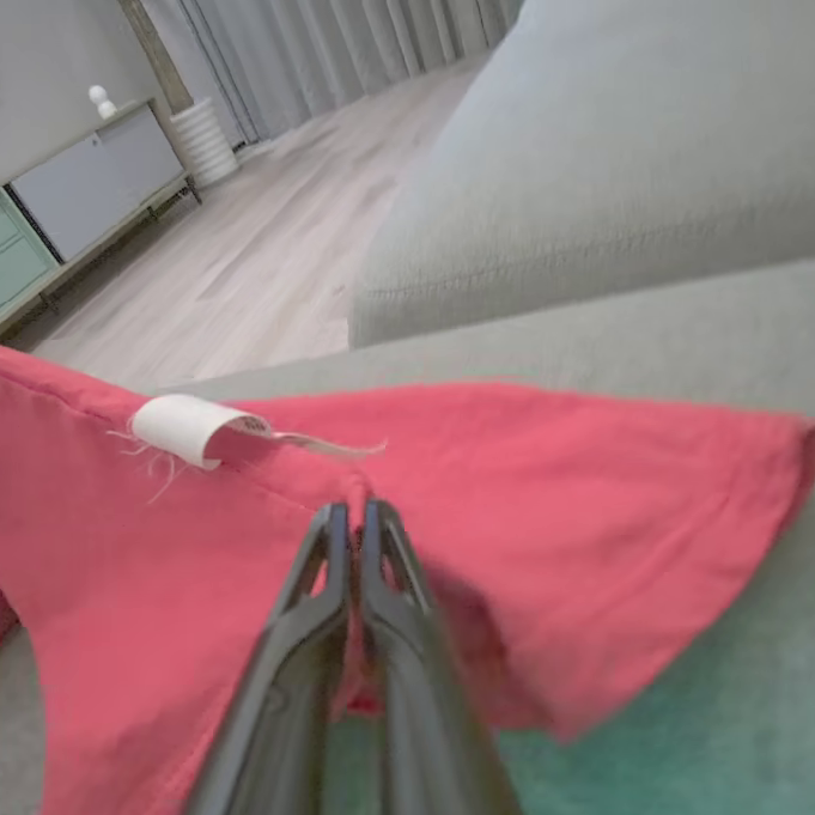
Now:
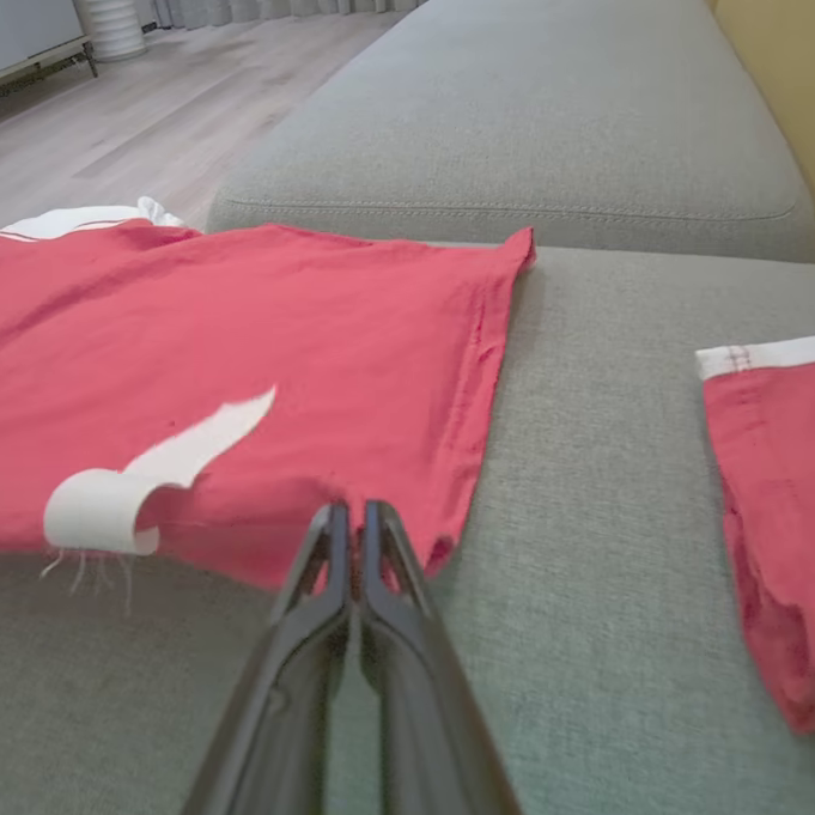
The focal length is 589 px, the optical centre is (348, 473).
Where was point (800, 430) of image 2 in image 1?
out of view
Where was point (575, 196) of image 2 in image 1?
out of view
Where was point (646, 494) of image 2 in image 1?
out of view
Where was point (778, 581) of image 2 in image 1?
out of view
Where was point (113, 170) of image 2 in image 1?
[231, 284]
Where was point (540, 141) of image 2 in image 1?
[794, 102]
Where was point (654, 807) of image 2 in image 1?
out of view
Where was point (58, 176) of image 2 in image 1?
[183, 302]
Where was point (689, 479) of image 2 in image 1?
out of view
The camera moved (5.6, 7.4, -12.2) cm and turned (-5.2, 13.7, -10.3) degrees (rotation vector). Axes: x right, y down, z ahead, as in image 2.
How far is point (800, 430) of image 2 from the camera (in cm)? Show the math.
Match in image 1: out of view, so can't triangulate
Depth ≈ 19.5 cm
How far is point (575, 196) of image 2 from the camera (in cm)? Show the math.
Match in image 1: out of view, so can't triangulate
Depth ≈ 47.1 cm
